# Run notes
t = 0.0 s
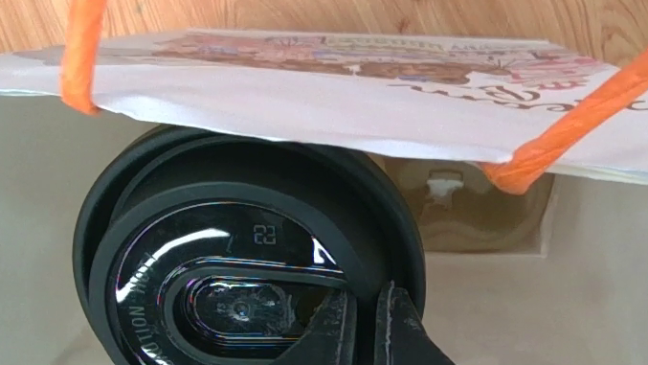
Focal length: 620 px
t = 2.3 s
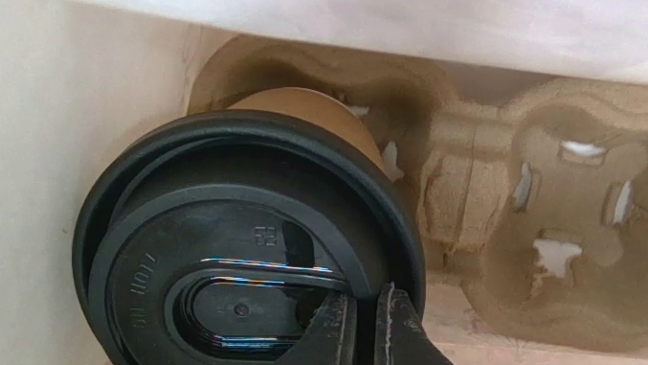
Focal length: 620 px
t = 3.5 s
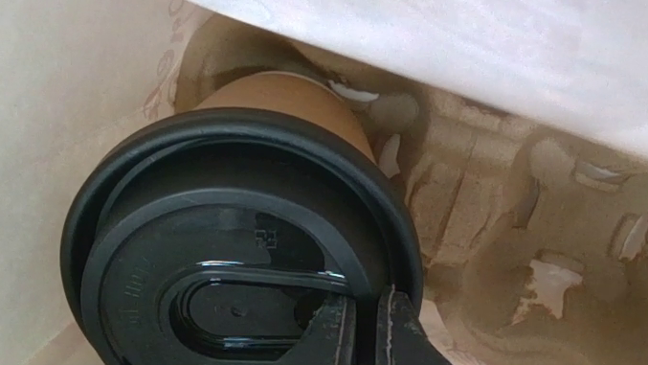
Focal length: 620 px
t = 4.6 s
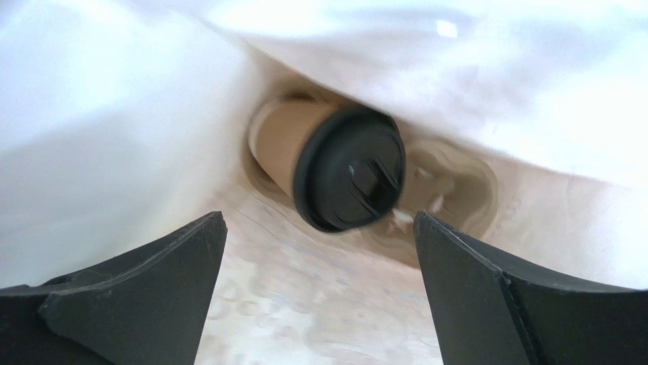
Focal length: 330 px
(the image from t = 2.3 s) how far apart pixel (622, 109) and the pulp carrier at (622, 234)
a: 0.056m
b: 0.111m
a
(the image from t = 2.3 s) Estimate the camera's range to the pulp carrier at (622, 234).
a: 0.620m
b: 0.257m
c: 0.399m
b
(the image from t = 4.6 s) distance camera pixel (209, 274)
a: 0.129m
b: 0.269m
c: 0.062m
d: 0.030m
a
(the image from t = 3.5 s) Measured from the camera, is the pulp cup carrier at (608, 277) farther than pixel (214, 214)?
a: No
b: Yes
b
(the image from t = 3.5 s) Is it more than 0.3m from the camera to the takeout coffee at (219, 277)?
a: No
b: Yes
a
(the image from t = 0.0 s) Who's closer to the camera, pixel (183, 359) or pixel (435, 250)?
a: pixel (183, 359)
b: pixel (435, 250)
a
